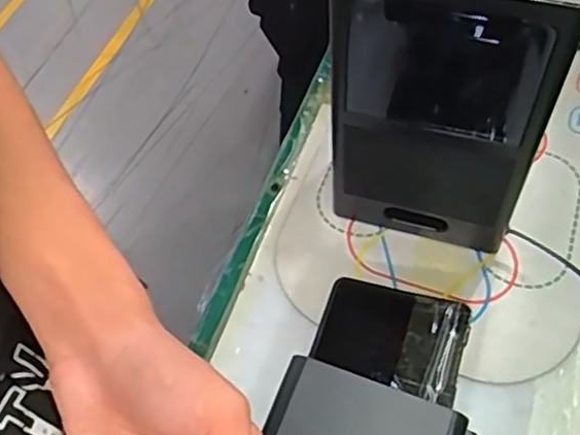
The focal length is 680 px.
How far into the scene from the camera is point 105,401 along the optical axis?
31.4 centimetres

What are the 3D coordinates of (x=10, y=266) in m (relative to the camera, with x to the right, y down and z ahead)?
(-0.136, 0.023, 0.335)

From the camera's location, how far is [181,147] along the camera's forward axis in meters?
1.976

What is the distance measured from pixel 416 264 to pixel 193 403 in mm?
493

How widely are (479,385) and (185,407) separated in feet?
1.489

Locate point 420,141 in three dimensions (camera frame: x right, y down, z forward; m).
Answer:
(0.121, -0.070, 0.620)

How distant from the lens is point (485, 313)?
717mm

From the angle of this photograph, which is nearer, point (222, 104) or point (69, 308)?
point (69, 308)

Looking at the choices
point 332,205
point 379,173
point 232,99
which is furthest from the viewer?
point 232,99

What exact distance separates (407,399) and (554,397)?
0.845 feet

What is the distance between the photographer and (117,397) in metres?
0.307

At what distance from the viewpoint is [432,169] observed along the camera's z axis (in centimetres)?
64.8

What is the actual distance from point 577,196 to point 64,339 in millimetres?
631

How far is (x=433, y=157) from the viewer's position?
2.067 ft

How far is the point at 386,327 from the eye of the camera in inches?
26.65

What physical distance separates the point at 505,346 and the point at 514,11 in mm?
360

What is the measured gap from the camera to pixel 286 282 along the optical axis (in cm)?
75.1

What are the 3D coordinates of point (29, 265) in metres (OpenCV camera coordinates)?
(-0.125, 0.023, 0.331)

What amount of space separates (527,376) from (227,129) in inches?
54.04

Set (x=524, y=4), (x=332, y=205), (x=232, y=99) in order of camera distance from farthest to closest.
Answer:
1. (x=232, y=99)
2. (x=332, y=205)
3. (x=524, y=4)

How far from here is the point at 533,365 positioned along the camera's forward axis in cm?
67.8

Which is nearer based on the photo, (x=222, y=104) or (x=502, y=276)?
(x=502, y=276)

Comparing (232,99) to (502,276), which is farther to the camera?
(232,99)
